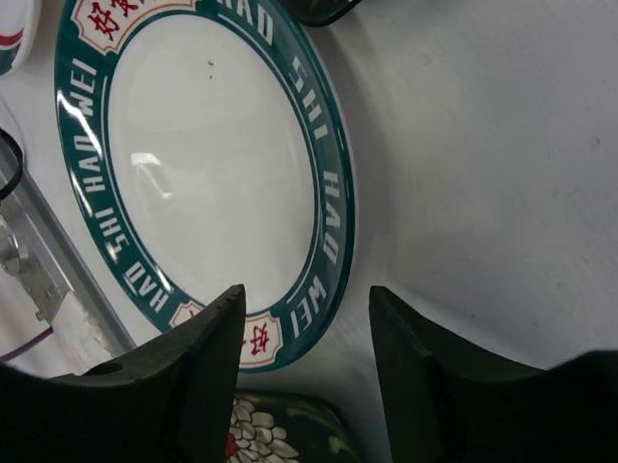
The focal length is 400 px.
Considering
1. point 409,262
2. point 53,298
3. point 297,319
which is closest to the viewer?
point 409,262

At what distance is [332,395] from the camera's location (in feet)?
0.64

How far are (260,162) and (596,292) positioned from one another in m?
0.13

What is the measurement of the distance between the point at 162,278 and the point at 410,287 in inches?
6.08

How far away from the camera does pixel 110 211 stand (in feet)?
0.79

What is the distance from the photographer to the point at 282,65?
0.14 m

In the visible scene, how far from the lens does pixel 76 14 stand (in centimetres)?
18.7

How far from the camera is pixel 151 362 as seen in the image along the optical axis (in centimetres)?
7.8

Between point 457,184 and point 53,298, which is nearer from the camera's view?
point 457,184

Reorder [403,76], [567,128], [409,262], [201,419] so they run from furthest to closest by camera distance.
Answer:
[409,262], [403,76], [567,128], [201,419]

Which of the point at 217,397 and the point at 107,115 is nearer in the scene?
the point at 217,397

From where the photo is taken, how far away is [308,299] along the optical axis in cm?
16.6

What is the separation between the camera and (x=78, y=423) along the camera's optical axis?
0.05 metres

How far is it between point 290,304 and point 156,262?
10.5 centimetres

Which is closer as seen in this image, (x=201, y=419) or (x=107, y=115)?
(x=201, y=419)

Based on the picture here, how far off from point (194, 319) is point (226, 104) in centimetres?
10.0

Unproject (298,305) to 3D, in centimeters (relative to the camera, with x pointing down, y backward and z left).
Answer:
(3.2, -17.3, 0.5)

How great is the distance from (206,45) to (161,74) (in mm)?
36

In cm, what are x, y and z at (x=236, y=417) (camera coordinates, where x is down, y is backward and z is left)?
(11.4, -24.1, 4.5)

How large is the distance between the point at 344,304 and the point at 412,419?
0.09 metres

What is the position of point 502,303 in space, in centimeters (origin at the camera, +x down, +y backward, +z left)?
(2.4, -13.3, -6.5)

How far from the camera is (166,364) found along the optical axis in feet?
0.25

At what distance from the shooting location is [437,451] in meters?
0.07
